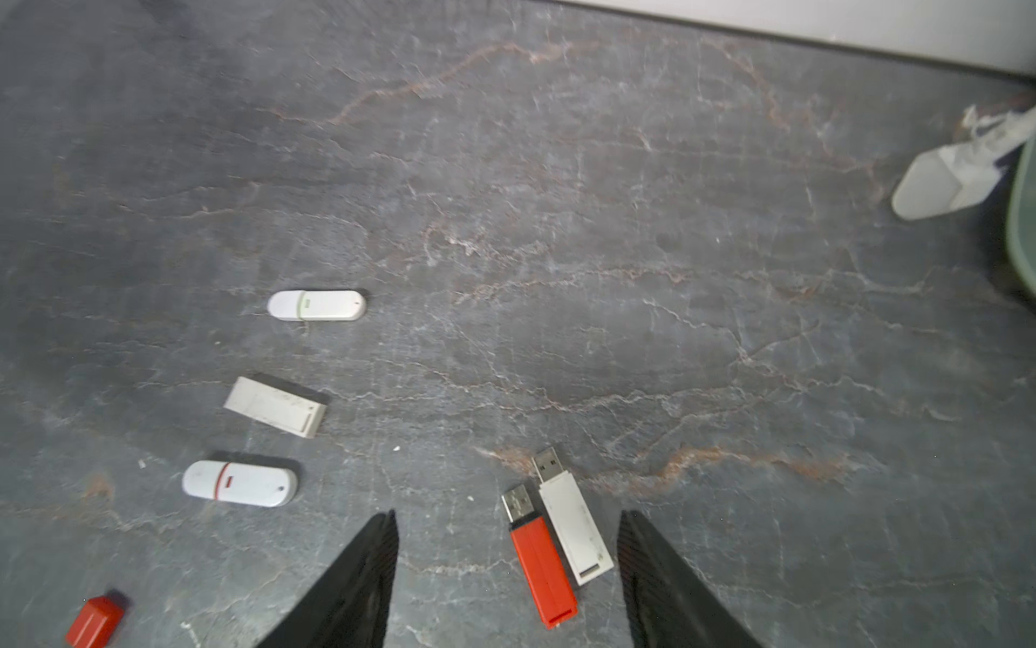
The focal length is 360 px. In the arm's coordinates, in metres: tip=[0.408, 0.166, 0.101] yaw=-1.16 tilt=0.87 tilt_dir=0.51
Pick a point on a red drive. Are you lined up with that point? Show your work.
Red drive: pixel (542, 572)
Spot straight below the gripper: (531, 511)
Gap right in the picture ≈ 0.004 m
Gap up in the picture ≈ -0.023 m
Picture right, in the arm's axes = (cos(yaw), sin(yaw)) = (cos(-1.16), sin(-1.16)) = (0.399, -0.917)
Picture up, in the arm's axes = (-sin(yaw), cos(yaw)) = (0.917, 0.399)
Move = gap right × picture right + gap up × picture up = 0.004 × (0.399, -0.917) + (-0.023) × (0.917, 0.399) = (-0.019, -0.013) m
Goal = tip + move = (0.408, 0.166) + (-0.019, -0.013) = (0.389, 0.153) m
Distance to move = √((-0.019)² + (-0.013)²) = 0.023 m
Lined up (within 0.02 m)? 0.023 ≥ 0.02, so no
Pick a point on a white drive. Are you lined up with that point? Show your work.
White drive: pixel (575, 531)
Spot straight below the gripper: (531, 511)
Gap right in the picture ≈ 0.020 m
Gap up in the picture ≈ -0.007 m
Picture right, in the arm's axes = (cos(yaw), sin(yaw)) = (cos(-1.16), sin(-1.16)) = (0.399, -0.917)
Picture up, in the arm's axes = (-sin(yaw), cos(yaw)) = (0.917, 0.399)
Move = gap right × picture right + gap up × picture up = 0.020 × (0.399, -0.917) + (-0.007) × (0.917, 0.399) = (0.002, -0.021) m
Goal = tip + move = (0.408, 0.166) + (0.002, -0.021) = (0.410, 0.145) m
Distance to move = √(0.002² + (-0.021)²) = 0.021 m
Lined up (within 0.02 m)? 0.021 ≥ 0.02, so no
